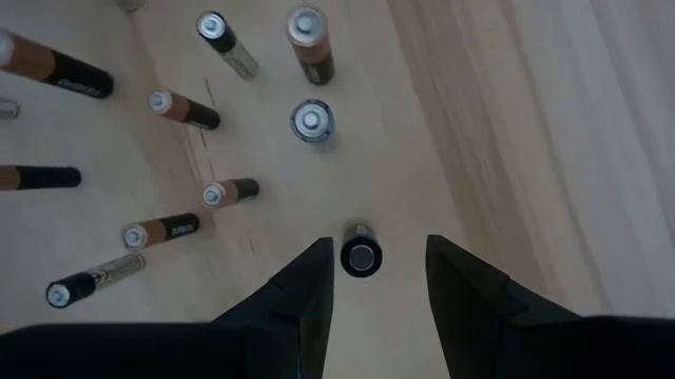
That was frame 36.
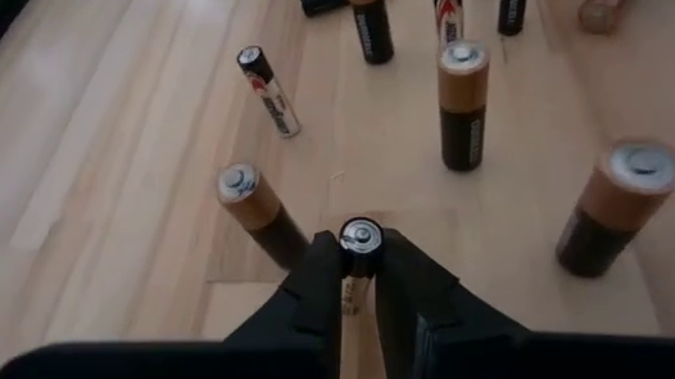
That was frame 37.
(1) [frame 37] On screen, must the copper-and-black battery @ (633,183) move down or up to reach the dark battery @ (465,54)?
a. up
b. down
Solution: a
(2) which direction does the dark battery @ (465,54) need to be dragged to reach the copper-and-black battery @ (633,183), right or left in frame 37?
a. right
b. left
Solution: a
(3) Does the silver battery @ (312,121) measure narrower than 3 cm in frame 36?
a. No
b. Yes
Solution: b
